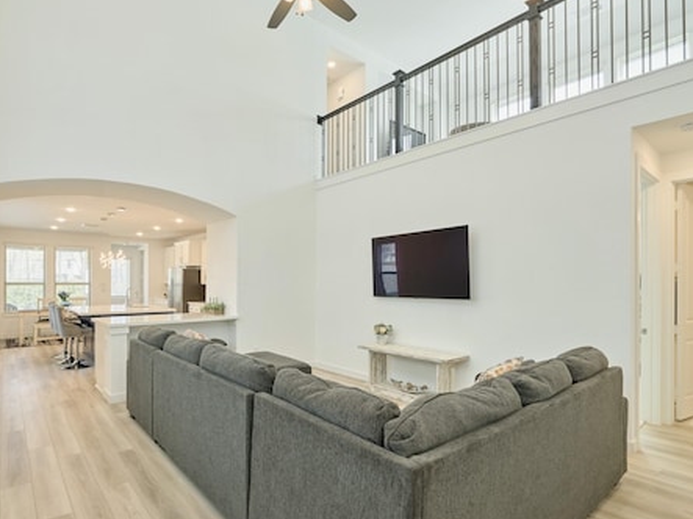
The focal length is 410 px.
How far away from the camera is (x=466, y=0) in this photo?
20.0ft

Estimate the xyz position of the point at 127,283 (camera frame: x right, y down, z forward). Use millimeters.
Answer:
(-6138, 681, 11038)

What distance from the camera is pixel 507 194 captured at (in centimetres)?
404

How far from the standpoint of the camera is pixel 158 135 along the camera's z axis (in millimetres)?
4725

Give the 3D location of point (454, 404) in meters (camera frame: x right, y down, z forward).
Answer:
(0.41, 0.57, 1.66)

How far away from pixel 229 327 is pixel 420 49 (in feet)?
18.8

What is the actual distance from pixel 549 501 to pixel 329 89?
24.9ft

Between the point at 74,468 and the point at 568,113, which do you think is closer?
the point at 74,468

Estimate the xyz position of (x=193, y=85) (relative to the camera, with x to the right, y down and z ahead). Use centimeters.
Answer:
(-194, -218, 507)

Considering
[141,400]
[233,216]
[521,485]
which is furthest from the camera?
[233,216]

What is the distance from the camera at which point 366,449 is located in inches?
56.2

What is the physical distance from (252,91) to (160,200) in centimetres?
197

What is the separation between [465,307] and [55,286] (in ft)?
31.8

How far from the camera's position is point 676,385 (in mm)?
4085

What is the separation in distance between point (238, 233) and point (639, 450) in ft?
15.1

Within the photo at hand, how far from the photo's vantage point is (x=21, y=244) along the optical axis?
9.00 metres

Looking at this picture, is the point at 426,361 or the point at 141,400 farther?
the point at 426,361

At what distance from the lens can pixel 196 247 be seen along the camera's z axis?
9.31 meters

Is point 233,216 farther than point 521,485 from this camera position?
Yes

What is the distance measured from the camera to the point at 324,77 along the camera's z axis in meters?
6.54

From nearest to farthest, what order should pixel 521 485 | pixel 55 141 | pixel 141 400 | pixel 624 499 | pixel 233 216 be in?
1. pixel 521 485
2. pixel 624 499
3. pixel 141 400
4. pixel 55 141
5. pixel 233 216

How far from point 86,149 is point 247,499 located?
156 inches

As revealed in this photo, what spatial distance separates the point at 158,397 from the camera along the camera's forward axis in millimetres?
3053
